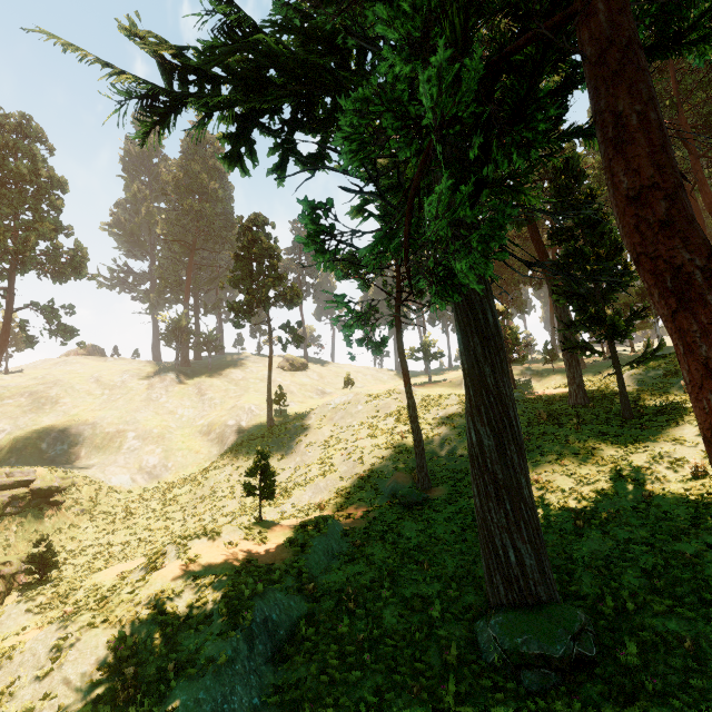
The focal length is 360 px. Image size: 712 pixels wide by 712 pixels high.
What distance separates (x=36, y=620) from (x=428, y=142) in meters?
20.6

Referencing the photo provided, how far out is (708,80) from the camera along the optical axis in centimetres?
2356

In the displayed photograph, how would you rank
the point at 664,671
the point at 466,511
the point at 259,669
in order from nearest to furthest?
the point at 664,671, the point at 259,669, the point at 466,511

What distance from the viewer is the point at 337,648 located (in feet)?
34.1

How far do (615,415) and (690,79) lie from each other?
24.4m

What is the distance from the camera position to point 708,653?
8.32m

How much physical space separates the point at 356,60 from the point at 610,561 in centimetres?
2253

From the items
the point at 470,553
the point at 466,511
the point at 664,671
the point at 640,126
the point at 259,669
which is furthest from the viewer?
the point at 466,511

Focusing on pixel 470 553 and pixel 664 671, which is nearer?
pixel 664 671

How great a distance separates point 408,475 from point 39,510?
27.3 m

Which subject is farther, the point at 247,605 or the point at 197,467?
the point at 197,467

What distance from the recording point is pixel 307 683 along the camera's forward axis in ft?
31.7

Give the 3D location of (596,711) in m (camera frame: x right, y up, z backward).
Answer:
(5.31, -7.83, -7.84)

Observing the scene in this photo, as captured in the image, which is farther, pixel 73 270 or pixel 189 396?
pixel 189 396

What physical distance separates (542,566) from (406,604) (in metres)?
4.63

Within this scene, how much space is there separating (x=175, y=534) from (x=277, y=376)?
34.8 m

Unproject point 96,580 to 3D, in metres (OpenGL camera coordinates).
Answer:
(-11.37, -9.81, -15.58)

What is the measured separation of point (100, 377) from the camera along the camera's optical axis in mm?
55156

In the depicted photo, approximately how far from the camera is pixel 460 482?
20266 millimetres

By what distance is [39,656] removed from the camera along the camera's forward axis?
1044 cm

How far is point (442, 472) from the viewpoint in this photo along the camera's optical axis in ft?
74.2

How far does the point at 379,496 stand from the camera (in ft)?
69.6

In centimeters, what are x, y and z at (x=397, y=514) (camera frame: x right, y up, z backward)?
(206, -782, -1756)
